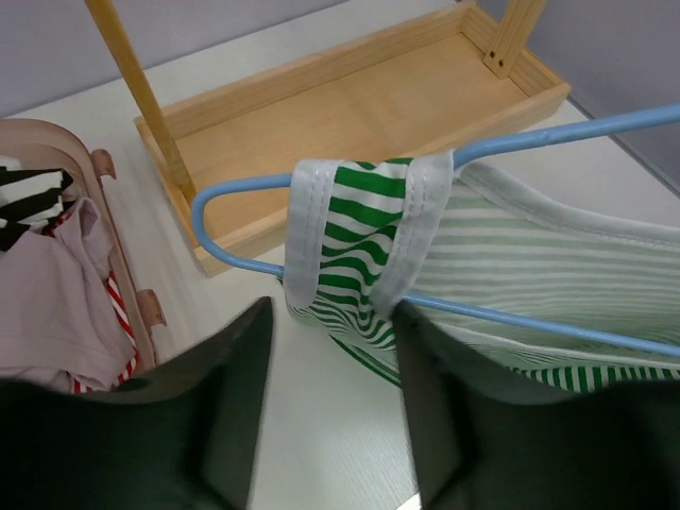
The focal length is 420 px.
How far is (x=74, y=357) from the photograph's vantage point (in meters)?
0.364

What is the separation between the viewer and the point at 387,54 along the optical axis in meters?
0.663

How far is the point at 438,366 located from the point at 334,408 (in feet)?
1.215

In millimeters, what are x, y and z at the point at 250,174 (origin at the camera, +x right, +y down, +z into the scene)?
(-124, -114, 560)

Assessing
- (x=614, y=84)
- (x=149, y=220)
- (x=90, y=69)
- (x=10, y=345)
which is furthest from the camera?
(x=614, y=84)

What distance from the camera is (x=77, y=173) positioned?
0.455 metres

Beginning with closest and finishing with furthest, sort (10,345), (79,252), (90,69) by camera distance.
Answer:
1. (10,345)
2. (79,252)
3. (90,69)

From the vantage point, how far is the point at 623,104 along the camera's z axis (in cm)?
66.9

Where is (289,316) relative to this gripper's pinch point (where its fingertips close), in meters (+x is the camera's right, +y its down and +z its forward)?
(-0.058, 0.046, 0.327)

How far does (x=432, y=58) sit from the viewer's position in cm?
68.1

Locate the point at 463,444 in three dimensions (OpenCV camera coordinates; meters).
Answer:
(0.020, 0.031, 0.068)

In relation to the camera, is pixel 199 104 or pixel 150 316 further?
pixel 199 104

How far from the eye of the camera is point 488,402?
61 millimetres

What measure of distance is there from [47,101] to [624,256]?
75.1 centimetres

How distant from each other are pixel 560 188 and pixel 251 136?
1.451 ft

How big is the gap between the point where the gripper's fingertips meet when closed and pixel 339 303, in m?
0.005

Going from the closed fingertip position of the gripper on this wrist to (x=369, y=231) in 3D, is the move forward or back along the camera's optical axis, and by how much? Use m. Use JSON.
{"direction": "back", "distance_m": 0.025}

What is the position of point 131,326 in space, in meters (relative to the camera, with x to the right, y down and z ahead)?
(-0.189, 0.061, 0.371)

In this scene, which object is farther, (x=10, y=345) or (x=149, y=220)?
(x=149, y=220)

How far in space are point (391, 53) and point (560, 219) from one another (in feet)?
2.028

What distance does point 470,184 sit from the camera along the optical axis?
0.125m

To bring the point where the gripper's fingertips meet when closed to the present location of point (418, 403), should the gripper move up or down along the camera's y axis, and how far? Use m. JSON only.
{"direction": "down", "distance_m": 0.018}

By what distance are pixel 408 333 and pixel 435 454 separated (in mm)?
38

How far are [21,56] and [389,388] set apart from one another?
0.641 meters

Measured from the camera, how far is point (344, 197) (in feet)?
0.391

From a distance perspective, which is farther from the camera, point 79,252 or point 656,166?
point 656,166

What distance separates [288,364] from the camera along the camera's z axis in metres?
0.450
